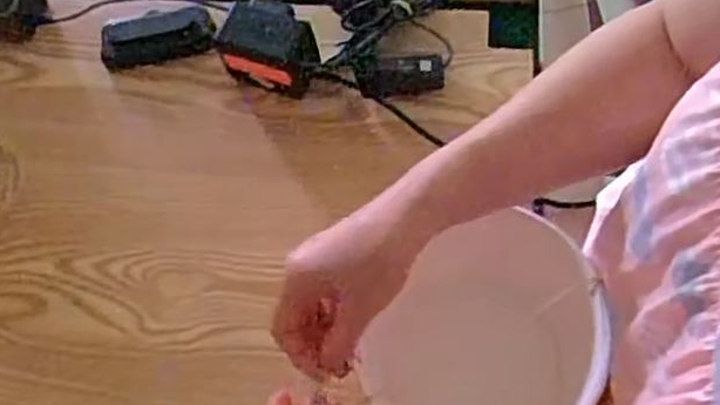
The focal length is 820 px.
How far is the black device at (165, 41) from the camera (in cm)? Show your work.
Endpoints: (100, 49), (216, 25)
Physical span ~ 11.5 cm
Apparent span = sqrt((216 - 100)**2 + (49 - 25)**2) = 118 px
Depth = focal length * physical span / apparent span = 820 * 11.5 / 118 = 79.9 cm
